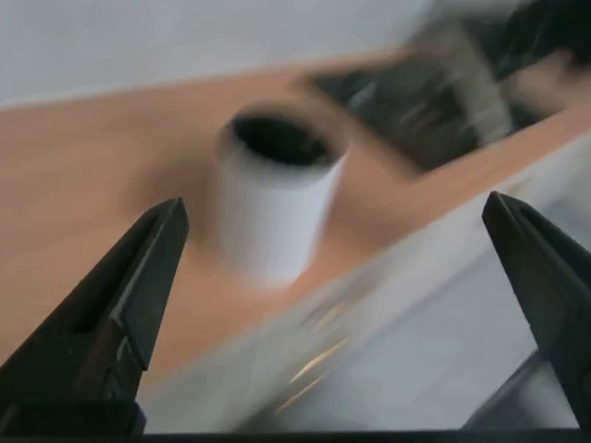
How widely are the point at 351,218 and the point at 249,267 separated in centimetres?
25.6

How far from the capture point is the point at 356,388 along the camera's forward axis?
130.5 cm

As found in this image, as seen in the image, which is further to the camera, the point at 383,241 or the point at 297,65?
the point at 297,65

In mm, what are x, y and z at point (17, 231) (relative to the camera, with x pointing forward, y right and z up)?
(543, -374, -14)

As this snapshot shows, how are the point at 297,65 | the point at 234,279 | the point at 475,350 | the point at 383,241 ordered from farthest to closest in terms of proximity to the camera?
1. the point at 475,350
2. the point at 297,65
3. the point at 383,241
4. the point at 234,279

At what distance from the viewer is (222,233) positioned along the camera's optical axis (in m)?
0.511

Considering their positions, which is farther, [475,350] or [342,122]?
[475,350]

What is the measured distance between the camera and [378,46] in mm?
1328

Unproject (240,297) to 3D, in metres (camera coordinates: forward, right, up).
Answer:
(0.545, -0.074, -0.103)

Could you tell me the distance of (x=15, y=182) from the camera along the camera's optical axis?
0.600 m

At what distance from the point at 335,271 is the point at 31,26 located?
0.650m

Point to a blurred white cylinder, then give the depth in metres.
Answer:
(273, 196), 0.428 metres

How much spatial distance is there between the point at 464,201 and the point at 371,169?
8.17 inches

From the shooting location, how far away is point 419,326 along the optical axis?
1435mm

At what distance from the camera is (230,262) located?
528mm

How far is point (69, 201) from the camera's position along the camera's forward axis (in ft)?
1.959

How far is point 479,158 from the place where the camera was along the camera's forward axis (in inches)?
37.45

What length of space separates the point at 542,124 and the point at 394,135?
1.563 ft
